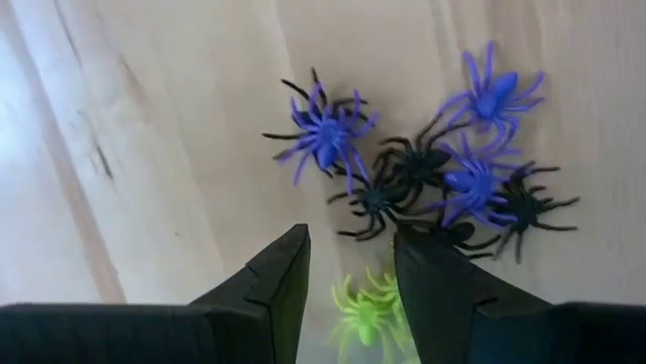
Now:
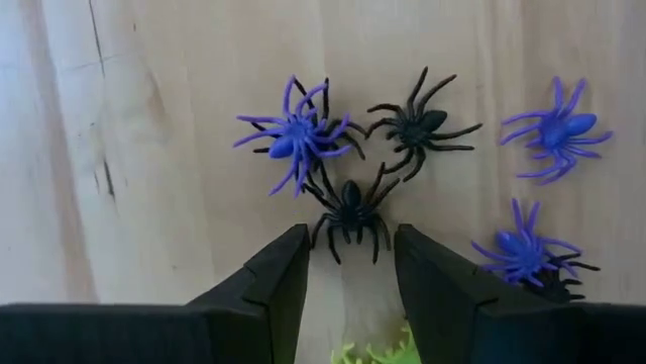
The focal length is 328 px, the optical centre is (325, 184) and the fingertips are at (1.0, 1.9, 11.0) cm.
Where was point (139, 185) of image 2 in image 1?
[133, 164]
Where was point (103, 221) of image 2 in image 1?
[107, 201]
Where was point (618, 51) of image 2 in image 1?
out of view
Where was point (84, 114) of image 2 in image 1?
[71, 105]
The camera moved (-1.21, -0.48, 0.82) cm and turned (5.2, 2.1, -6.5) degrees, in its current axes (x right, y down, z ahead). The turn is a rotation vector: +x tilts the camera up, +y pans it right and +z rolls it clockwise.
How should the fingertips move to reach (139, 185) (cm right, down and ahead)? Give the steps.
Match in image 1: (133, 164)
Lens distortion: small
Without the rotation = (133, 164) rotated by (-5.2, -2.1, 6.5) degrees = (119, 171)
Shift in x = 119 - 139 = -20 px
Pixels from centre = 119 - 325 = -206 px
Depth = (focal length * move right - pixels from centre * move ahead) / shift = (328 * (-1.21) - (-206) * 0.82) / (-20) = (-396.88 - (-168.92)) / (-20) = -227.96 / (-20) = 11.4 cm
Right of the camera = (x - centre x) * depth / focal length = (139 - 325) * 11.4 / 328 = -6.5 cm
Down from the camera = (y - centre y) * depth / focal length = (185 - 184) * 11.4 / 328 = 0.0 cm
From the fingertips = (right, down, depth) - fingertips = (-6.5, 0.0, 11.4) - (1.0, 1.9, 11.0) = (-7.5, -1.9, 0.4) cm
Would closing now pinch that exact spot? no
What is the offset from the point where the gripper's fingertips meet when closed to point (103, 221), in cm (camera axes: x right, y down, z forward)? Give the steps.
Match in image 1: (107, 201)
Lens distortion: small
Without the rotation = (107, 201) rotated by (-5.2, -2.1, 6.5) degrees = (86, 205)
Shift in x = 86 - 103 = -17 px
Pixels from centre = 86 - 325 = -239 px
Depth = (focal length * move right - pixels from centre * move ahead) / shift = (328 * (-1.21) - (-239) * 0.82) / (-17) = (-396.88 - (-195.98)) / (-17) = -200.9 / (-17) = 11.8 cm
Right of the camera = (x - centre x) * depth / focal length = (103 - 325) * 11.8 / 328 = -8.0 cm
Down from the camera = (y - centre y) * depth / focal length = (221 - 184) * 11.8 / 328 = 1.3 cm
From the fingertips = (right, down, depth) - fingertips = (-8.0, 1.3, 11.8) - (1.0, 1.9, 11.0) = (-9.0, -0.6, 0.8) cm
Would closing now pinch that exact spot? no
